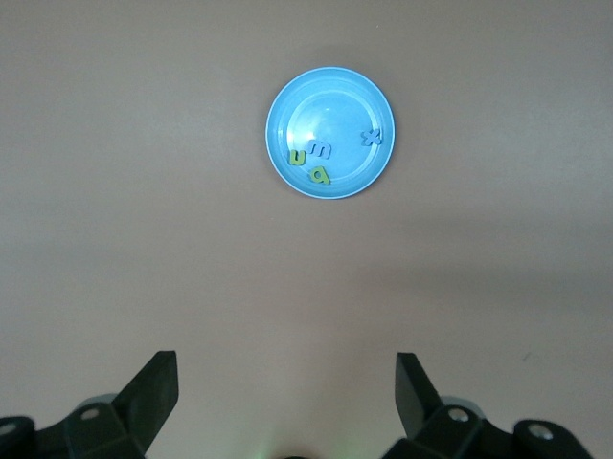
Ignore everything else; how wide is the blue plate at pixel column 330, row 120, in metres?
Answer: 0.197 metres.
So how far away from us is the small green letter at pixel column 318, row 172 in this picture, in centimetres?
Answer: 59.9 centimetres.
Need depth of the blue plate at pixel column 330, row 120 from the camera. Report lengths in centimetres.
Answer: 58.7 centimetres.
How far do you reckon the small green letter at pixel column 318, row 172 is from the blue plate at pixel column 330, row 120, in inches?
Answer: 3.3 inches.
